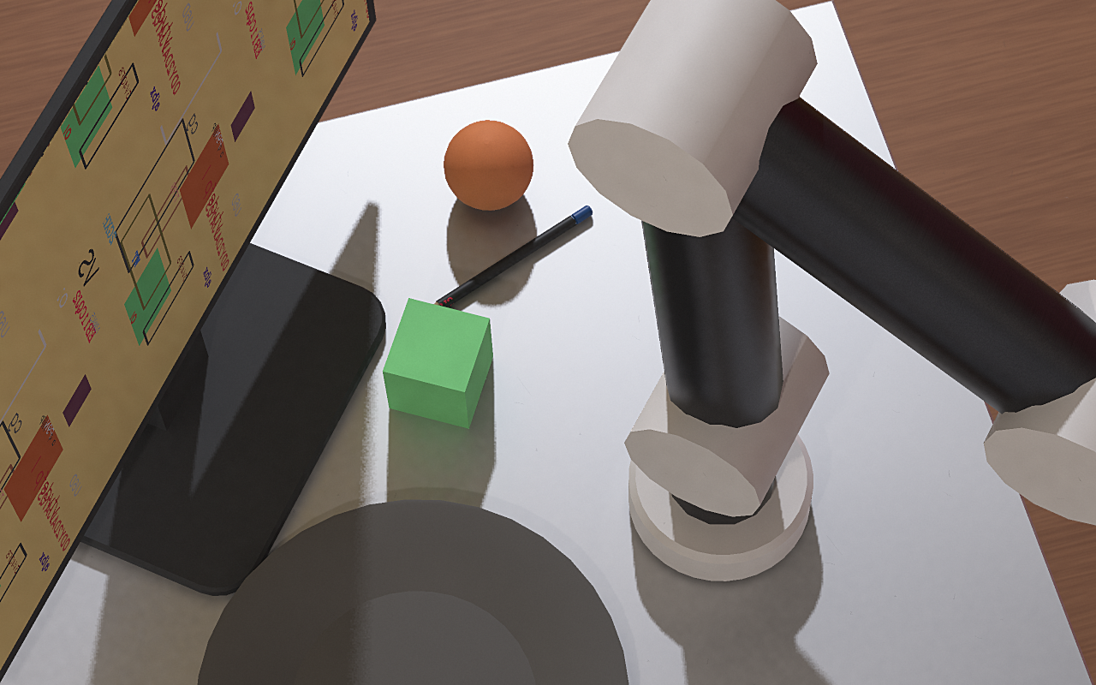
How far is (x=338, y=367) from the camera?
1.602m

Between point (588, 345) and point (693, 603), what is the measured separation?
0.594 feet

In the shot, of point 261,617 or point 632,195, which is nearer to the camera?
point 632,195

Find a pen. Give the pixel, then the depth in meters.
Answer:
[515, 257], 1.637 meters

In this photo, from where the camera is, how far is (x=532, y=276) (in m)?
1.639

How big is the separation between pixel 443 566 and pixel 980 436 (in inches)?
13.18

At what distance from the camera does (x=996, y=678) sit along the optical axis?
4.963 ft

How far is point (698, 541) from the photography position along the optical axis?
1518mm

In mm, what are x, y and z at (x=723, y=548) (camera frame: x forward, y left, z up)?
(1515, -102, -119)

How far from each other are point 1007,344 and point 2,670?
59.0 centimetres

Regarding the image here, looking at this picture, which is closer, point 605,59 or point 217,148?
point 217,148

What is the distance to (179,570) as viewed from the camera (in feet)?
5.064

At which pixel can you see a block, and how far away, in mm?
(438, 363), 1555 mm

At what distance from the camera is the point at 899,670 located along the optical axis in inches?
59.69

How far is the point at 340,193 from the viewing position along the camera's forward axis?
166.9 centimetres

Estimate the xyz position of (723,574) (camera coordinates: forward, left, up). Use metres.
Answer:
(1.531, -0.103, -0.136)

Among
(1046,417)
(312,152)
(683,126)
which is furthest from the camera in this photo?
(312,152)

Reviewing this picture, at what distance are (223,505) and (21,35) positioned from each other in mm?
1192

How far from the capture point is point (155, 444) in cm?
158.1
